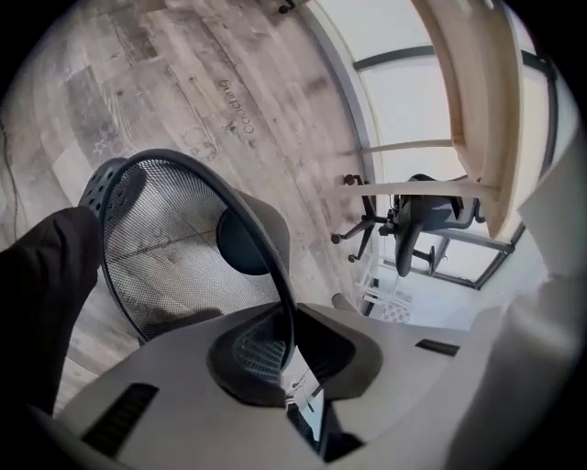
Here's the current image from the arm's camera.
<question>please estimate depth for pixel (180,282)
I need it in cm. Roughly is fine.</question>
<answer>about 32 cm</answer>
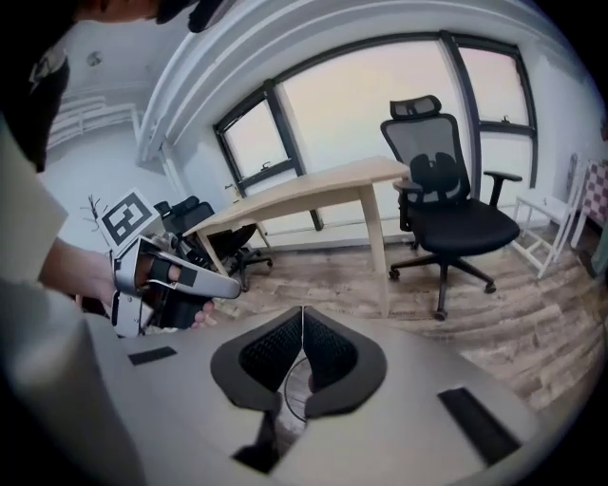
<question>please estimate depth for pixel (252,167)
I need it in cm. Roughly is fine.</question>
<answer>about 158 cm</answer>
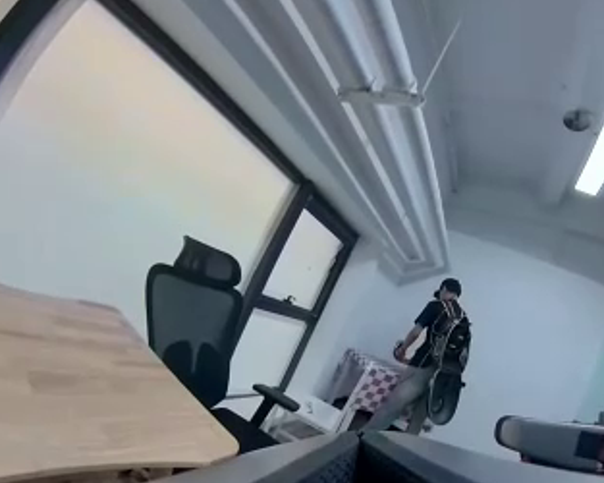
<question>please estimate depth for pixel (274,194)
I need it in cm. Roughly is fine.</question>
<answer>about 187 cm</answer>
